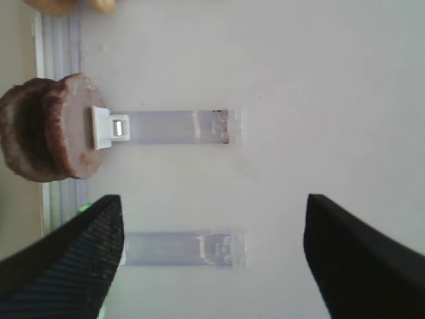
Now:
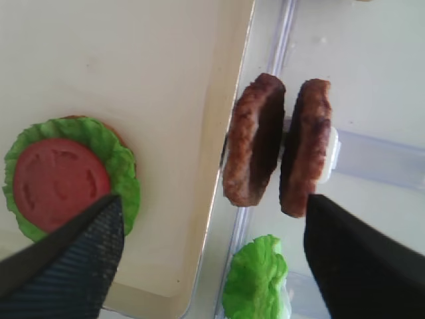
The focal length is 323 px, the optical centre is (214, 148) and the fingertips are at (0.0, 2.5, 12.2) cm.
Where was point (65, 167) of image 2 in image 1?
out of view
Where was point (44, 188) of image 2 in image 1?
out of view
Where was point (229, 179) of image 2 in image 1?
[7, 158]
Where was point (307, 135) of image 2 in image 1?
[46, 112]
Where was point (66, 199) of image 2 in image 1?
out of view
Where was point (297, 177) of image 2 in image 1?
[50, 144]
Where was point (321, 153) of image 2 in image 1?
[55, 121]
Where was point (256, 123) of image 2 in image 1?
[12, 111]
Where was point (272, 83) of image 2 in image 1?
[38, 83]
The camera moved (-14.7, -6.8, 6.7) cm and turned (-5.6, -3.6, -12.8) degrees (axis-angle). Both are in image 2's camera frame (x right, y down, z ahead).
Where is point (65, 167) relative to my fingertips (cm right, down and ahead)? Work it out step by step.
In image 1: out of view, so can't triangulate
Depth ≈ 26.5 cm
Right of the camera = (x − centre x) × depth ÷ focal length = (65 − 214) × 26.5 ÷ 323 = -12.2 cm
Down from the camera = (y − centre y) × depth ÷ focal length = (167 − 148) × 26.5 ÷ 323 = 1.6 cm
From the fingertips = (right, down, depth) − fingertips = (-12.2, 1.6, 26.5) − (0.0, 2.5, 12.2) = (-12.2, -0.9, 14.3) cm
If I closed now, would that point be between the fingertips? no
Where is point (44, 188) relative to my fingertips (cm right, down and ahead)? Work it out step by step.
In image 1: out of view, so can't triangulate
Depth ≈ 27.0 cm
Right of the camera ≈ -14.0 cm
Down from the camera ≈ 3.3 cm
From the fingertips = (right, down, depth) − fingertips = (-14.0, 3.3, 27.0) − (0.0, 2.5, 12.2) = (-14.0, 0.8, 14.8) cm
If I closed now, would that point be between the fingertips? no
